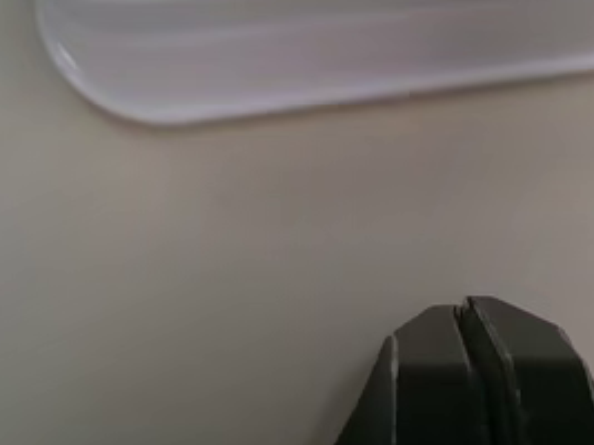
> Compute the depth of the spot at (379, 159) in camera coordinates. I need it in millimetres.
Approx. 109mm
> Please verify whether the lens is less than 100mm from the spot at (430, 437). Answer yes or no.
Yes
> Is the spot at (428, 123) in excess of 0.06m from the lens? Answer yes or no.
Yes
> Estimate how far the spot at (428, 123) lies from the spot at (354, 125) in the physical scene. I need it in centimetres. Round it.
Approx. 1cm
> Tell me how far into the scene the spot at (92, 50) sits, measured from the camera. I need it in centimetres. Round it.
Approx. 10cm
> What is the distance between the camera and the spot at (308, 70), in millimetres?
Approx. 103mm
